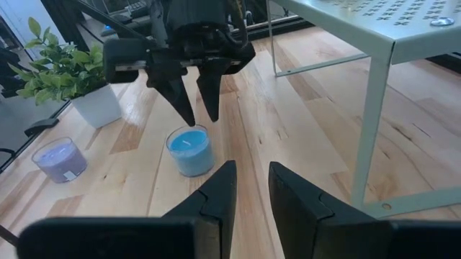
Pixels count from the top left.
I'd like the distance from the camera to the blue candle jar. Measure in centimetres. Maybe 26.5 centimeters.
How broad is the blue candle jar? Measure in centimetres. The blue candle jar: about 4.8 centimeters.
